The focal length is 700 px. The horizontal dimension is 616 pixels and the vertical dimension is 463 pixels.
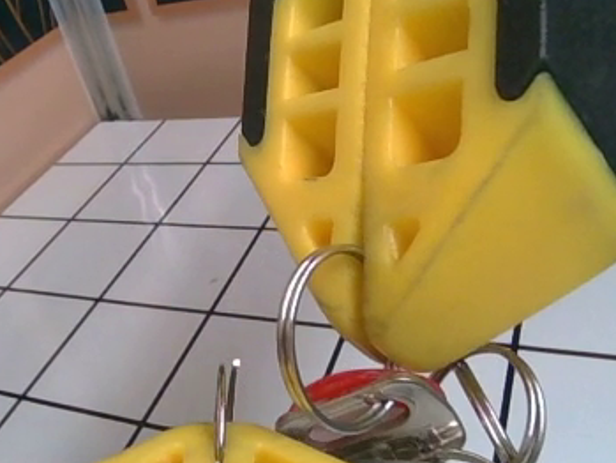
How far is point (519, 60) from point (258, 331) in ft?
1.31

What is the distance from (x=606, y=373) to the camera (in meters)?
0.39

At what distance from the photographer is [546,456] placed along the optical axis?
14.17 inches

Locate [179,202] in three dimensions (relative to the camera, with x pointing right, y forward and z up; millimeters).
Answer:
(-118, 627, 26)

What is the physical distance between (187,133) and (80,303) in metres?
0.27

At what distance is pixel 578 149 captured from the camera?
0.09 metres

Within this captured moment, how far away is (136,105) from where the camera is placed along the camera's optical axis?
88.8cm

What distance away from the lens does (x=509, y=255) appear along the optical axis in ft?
0.31

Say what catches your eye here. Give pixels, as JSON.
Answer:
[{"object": "red-headed key", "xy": [346, 394]}]

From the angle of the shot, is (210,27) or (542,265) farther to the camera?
(210,27)

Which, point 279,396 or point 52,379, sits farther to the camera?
point 52,379

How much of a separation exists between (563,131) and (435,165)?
1.5 centimetres

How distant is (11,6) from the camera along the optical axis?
735mm

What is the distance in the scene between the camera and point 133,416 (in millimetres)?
427

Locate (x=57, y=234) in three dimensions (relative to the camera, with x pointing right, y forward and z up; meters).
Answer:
(-0.233, 0.625, -0.003)

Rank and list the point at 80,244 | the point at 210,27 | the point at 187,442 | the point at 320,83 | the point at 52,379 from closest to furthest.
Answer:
the point at 187,442 → the point at 320,83 → the point at 52,379 → the point at 80,244 → the point at 210,27

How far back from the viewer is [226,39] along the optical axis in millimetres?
790

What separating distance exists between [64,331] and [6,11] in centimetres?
41.8
